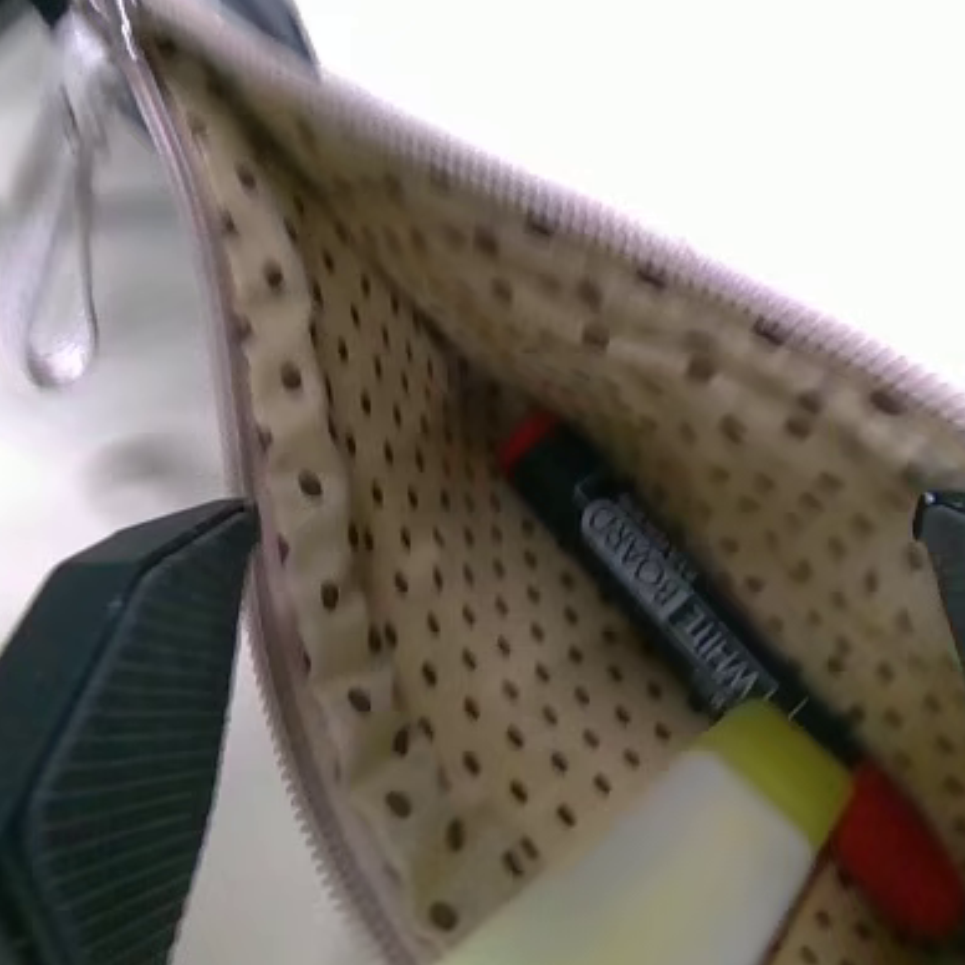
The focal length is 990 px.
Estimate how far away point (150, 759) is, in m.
0.07
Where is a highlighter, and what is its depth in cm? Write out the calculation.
Location: (540, 446)
Endpoints: (702, 711), (771, 650)
Apparent size = √((771 - 702)² + (711 - 650)²) = 92 px
Real size ≈ 1.6 cm
Distance = focal length · real size / apparent size = 990 · 1.6 / 92 = 17.2 cm
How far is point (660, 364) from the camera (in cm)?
12.0
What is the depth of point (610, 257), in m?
0.11
